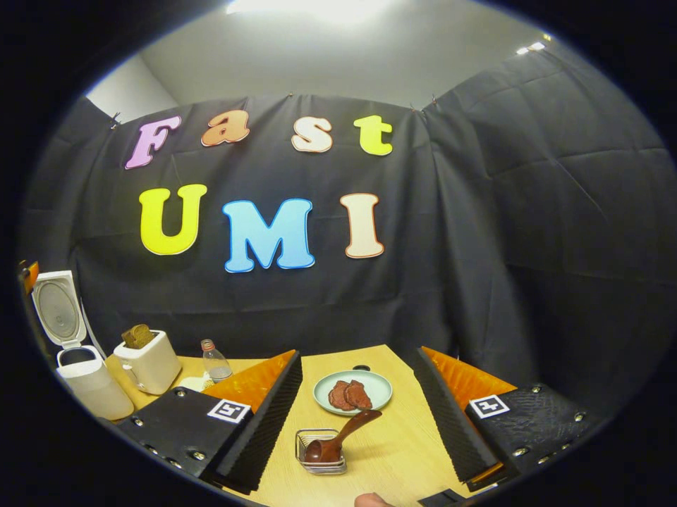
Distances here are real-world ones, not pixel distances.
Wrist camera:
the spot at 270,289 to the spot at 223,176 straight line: 22.3 inches
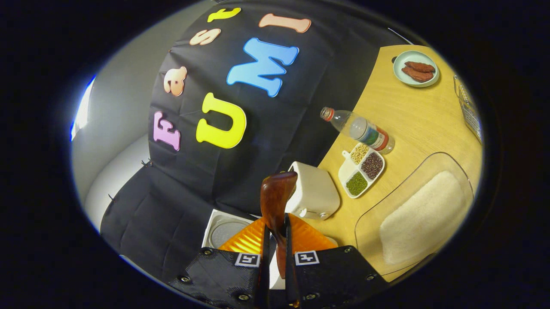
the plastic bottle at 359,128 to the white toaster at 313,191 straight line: 9.4 inches
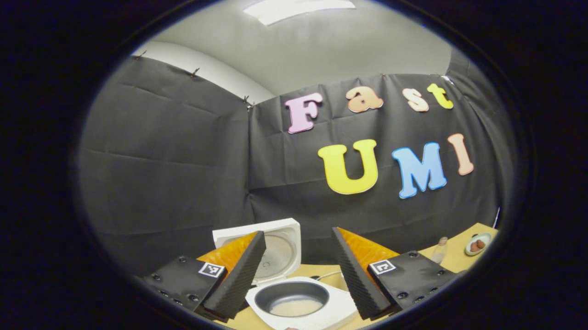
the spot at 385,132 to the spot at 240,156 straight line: 40.1 inches
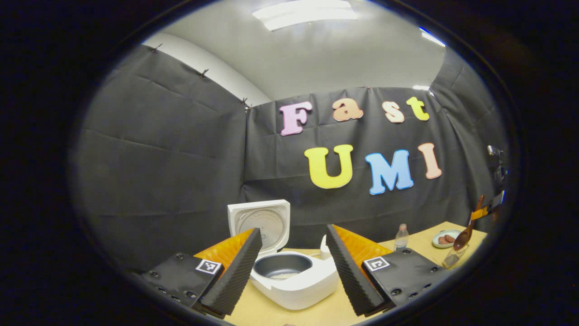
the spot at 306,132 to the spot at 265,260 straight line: 39.5 inches
